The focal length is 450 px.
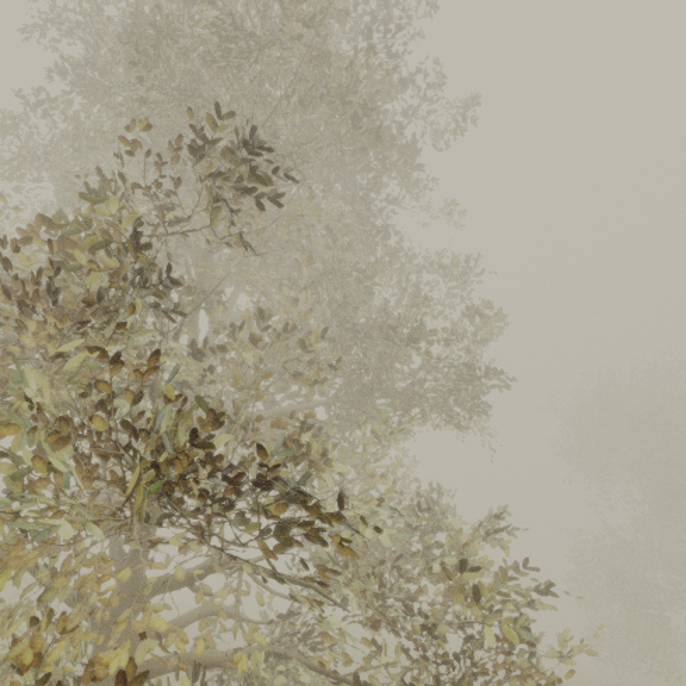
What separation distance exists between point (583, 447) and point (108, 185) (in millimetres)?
32286

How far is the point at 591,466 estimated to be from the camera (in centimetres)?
2911

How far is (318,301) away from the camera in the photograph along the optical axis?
8.81 meters

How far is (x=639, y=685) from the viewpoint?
93.5 ft

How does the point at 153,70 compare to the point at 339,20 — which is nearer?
the point at 153,70

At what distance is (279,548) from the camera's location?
2871 millimetres

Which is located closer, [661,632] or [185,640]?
[185,640]

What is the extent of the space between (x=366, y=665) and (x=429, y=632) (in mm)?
855

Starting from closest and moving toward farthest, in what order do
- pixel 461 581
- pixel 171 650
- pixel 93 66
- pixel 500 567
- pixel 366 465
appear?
pixel 461 581, pixel 366 465, pixel 500 567, pixel 93 66, pixel 171 650

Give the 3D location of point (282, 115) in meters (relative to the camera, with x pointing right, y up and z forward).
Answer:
(-0.90, 3.34, 6.22)

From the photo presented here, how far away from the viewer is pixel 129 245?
288cm

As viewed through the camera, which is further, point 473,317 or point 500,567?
point 473,317

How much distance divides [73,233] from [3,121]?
7.85 metres

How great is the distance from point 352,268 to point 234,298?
8.15 ft

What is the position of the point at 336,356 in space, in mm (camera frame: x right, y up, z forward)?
(-141, -204, 8701)

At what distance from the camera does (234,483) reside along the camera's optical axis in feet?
8.56

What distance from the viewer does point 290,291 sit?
16.1ft

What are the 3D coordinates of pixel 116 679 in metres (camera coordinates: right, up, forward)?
(-1.37, -2.01, 2.86)

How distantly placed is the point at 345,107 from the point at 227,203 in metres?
4.20

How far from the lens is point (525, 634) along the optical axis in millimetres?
3907

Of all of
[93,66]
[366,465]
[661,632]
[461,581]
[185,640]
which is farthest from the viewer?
[661,632]

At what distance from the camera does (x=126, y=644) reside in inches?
97.1
